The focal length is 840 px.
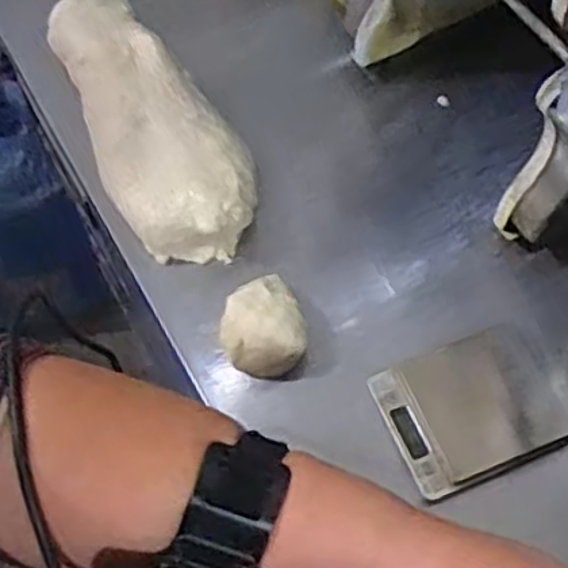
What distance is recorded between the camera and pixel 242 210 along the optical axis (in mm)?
682

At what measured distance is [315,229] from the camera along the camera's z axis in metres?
0.810

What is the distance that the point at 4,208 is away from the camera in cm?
130.7

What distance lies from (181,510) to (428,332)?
374 millimetres

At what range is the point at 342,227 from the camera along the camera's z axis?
0.800 meters

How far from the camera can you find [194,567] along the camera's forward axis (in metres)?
0.332

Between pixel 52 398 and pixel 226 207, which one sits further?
pixel 226 207

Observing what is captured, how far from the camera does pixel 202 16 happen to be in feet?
2.865

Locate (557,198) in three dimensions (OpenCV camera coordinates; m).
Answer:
(0.210, -0.066, 0.635)

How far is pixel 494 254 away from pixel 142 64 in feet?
1.127

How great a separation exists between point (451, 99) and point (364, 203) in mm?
128

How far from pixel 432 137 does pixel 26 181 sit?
0.714 meters

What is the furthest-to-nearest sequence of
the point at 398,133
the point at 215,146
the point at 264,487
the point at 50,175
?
the point at 50,175 → the point at 398,133 → the point at 215,146 → the point at 264,487

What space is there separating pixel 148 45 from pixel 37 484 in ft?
1.655

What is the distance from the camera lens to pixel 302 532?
0.338m

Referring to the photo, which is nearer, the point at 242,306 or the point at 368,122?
the point at 242,306

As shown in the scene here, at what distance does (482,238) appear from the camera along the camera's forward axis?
2.349 ft

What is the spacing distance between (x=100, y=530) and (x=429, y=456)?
0.324 m

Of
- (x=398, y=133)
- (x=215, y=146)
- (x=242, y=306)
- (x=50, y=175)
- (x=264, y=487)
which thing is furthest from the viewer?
(x=50, y=175)

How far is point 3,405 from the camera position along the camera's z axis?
1.123ft

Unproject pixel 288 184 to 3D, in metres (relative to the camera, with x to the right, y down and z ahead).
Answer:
(0.005, -0.099, 0.844)

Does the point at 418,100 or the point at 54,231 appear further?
the point at 54,231

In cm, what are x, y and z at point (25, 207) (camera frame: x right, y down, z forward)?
(-39.3, -11.6, 130.9)
